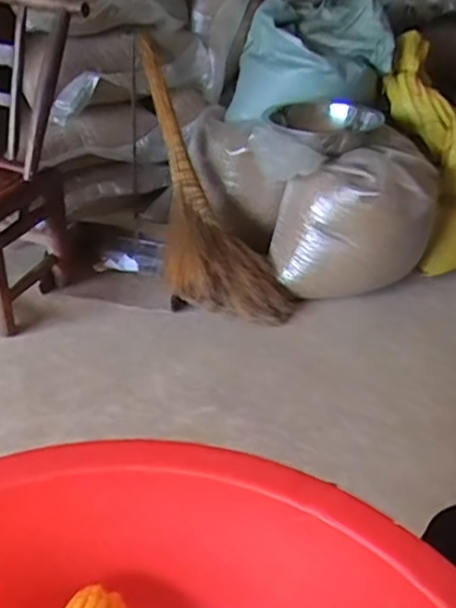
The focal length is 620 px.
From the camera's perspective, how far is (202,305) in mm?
1394

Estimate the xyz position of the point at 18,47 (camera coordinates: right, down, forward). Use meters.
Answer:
(-0.431, -0.526, 1.270)

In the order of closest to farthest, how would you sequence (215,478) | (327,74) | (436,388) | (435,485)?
(215,478) < (435,485) < (436,388) < (327,74)

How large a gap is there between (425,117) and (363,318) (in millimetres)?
549

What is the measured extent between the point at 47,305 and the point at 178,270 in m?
0.325

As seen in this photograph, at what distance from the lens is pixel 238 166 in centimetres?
150.0

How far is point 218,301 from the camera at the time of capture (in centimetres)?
139.1

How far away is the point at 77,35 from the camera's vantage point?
4.779ft

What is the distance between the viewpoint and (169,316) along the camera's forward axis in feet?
4.630

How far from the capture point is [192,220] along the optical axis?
1.437 metres

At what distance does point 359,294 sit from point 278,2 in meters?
0.758

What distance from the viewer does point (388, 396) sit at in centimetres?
127.4

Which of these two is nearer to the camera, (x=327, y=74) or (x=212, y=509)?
(x=212, y=509)

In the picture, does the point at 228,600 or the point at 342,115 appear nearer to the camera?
the point at 228,600

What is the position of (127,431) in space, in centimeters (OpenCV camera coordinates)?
(-18.7, 23.6, 117.1)

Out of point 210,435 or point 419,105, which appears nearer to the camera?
point 210,435

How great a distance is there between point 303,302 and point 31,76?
0.796 meters

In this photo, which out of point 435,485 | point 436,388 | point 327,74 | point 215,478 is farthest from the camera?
point 327,74

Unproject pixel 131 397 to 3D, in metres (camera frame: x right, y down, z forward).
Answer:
(-0.186, 0.181, 1.222)

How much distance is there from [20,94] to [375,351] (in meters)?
0.944

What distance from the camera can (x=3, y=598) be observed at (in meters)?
0.471

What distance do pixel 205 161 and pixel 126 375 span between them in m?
0.600

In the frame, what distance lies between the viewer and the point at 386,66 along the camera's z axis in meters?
1.537
